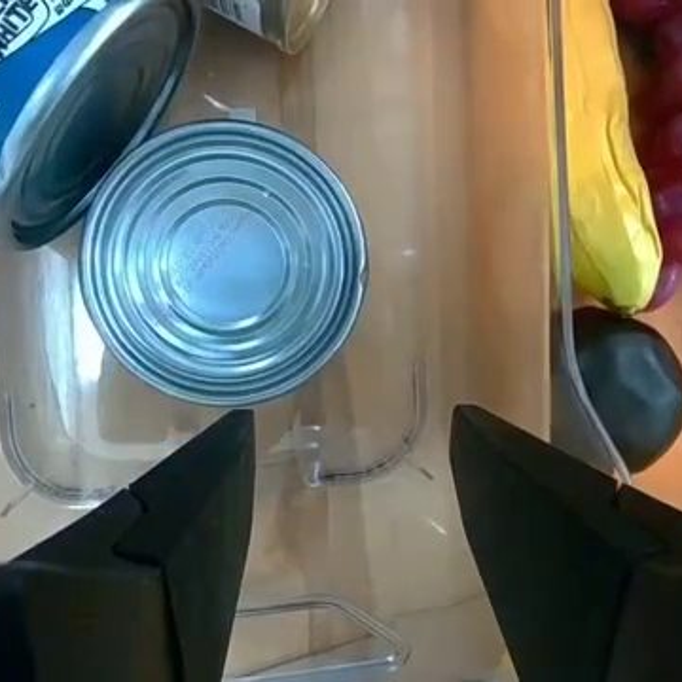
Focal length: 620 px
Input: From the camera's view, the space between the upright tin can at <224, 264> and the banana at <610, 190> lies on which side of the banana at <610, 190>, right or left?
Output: left
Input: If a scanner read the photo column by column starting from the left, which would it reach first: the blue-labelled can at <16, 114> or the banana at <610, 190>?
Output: the blue-labelled can
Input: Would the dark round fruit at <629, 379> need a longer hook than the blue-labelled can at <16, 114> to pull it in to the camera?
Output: yes
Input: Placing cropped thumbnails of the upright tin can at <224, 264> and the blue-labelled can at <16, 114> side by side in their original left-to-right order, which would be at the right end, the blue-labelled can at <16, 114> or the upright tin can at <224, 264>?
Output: the upright tin can
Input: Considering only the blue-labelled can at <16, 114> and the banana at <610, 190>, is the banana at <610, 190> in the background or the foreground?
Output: the background
